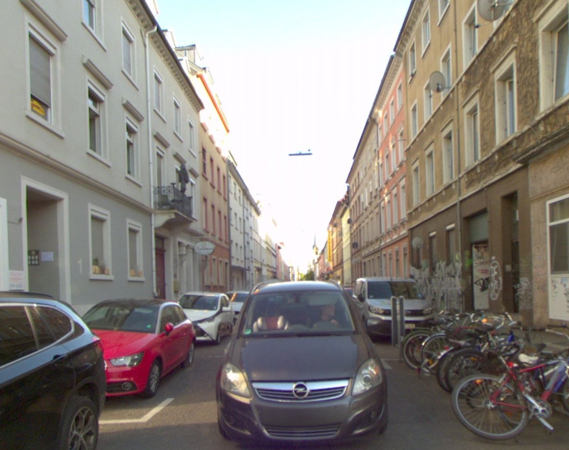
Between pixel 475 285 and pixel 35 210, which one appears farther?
pixel 475 285

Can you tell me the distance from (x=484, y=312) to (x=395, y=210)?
13.6m

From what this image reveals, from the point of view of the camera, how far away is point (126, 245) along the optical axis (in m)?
14.5

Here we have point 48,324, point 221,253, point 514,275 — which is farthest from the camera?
point 221,253

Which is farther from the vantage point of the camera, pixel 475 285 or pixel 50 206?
pixel 475 285

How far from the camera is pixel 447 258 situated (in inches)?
712

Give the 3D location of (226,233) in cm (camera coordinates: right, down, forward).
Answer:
(-452, 74, 3312)

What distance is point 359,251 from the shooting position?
4719cm

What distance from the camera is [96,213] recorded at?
1248 cm

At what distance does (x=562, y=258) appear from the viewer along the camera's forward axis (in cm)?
997

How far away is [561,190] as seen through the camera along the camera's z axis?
9.97 meters

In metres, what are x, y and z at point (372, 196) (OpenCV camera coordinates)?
(7.67, -2.26, 38.39)

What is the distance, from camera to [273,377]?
3.80 meters

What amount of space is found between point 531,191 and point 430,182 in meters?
9.86

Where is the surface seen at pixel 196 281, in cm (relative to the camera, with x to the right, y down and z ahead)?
(-497, 322, 2374)

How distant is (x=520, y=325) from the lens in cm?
1174

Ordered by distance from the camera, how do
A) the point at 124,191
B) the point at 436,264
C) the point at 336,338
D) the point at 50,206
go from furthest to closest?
1. the point at 436,264
2. the point at 124,191
3. the point at 50,206
4. the point at 336,338

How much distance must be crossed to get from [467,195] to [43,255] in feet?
44.6

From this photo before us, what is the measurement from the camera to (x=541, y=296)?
10.6 m

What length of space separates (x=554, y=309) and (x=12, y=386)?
1088 centimetres

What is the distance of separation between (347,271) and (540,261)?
5088 centimetres

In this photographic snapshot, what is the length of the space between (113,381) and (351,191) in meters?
50.9

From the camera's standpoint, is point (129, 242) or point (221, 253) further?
point (221, 253)
